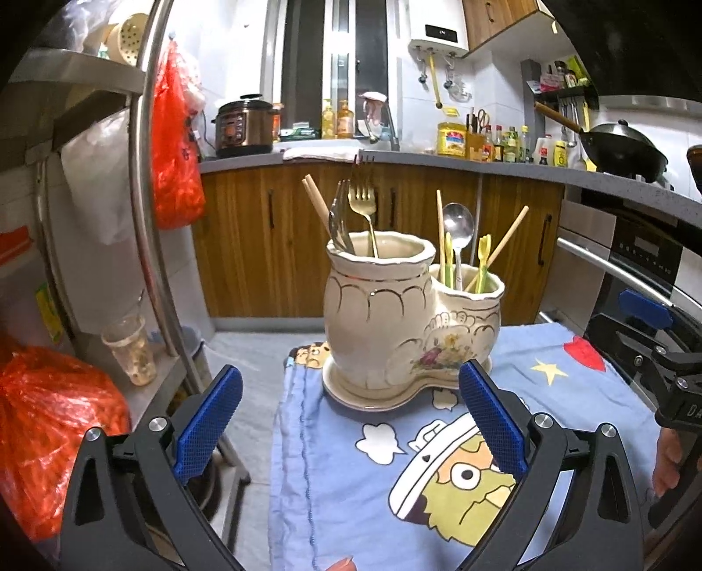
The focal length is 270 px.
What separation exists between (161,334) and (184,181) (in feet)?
1.884

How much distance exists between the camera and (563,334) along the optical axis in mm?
336

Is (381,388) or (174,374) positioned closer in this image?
(381,388)

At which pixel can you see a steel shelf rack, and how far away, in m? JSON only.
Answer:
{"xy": [145, 211], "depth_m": 0.273}

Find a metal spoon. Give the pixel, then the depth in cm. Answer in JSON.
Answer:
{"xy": [457, 224], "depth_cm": 27.0}

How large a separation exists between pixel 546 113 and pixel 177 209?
1.129m

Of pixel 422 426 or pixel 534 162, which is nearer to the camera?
pixel 422 426

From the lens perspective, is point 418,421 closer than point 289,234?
Yes

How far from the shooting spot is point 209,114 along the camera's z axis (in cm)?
95.7

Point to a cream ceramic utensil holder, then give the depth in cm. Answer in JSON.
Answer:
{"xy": [386, 316], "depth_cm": 18.6}

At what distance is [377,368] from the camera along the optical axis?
20.5cm

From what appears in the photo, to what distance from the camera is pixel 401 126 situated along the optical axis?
1.323 meters

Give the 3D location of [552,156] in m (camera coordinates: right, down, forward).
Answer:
(0.986, -0.661, 0.936)

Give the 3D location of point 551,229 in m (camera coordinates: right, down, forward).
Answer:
(0.547, -0.168, 0.582)

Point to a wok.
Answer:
(623, 147)

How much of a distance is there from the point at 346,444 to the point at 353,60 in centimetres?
189.5

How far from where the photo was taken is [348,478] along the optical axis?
0.174 metres

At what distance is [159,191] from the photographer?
597 mm

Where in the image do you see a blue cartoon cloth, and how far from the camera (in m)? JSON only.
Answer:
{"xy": [342, 492], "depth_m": 0.162}

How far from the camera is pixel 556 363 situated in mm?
277

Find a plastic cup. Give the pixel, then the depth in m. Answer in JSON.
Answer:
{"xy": [130, 347], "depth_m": 0.263}

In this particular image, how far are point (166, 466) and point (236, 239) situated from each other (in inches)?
42.41

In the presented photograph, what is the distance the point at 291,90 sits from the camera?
1.310m
